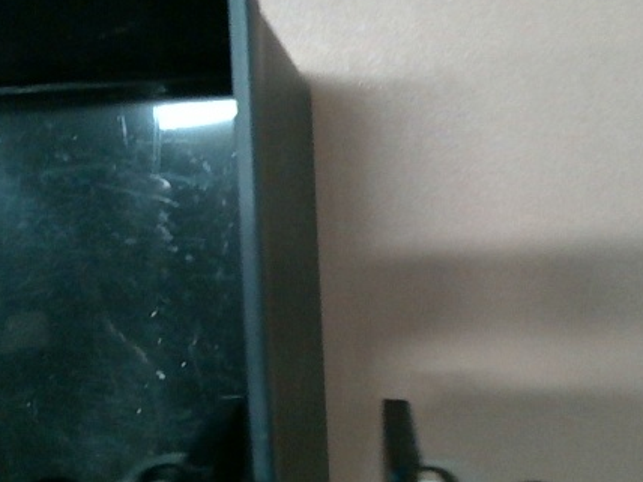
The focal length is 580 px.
| distance from camera to the surface at x=59, y=123 | 227 mm. |
| estimated depth of the surface at x=74, y=443 | 240 mm. |
| dist the surface at x=199, y=283 to the surface at x=74, y=443 | 86 mm. |
| the surface at x=241, y=95 z-depth | 107 mm. |
| range the surface at x=564, y=269 to the surface at x=215, y=35 | 137 mm. |
